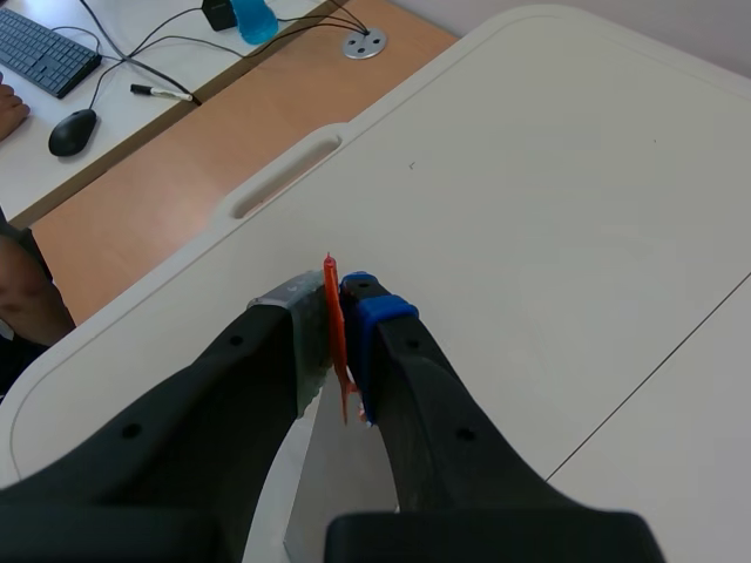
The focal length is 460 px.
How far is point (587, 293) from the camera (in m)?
0.26
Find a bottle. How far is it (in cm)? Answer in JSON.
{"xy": [256, 20], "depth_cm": 77.6}
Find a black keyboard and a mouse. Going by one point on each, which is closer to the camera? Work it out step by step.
Black keyboard: at (38, 53), depth: about 90.1 cm
Mouse: at (72, 134), depth: about 74.6 cm
Compare the depths: 74.6 < 90.1
Answer: mouse
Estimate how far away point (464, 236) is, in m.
0.30
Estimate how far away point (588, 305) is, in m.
0.26
